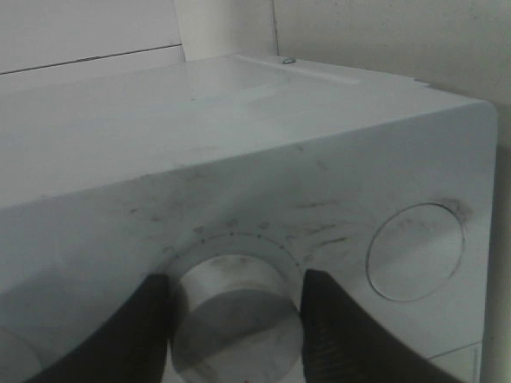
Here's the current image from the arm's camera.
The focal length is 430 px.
> Identify whether the round button near (415,251) is left or right of the gripper in the image.
right
> what's the forward distance to the round button near (415,251) from the fingertips along the gripper's axis
2.2 cm
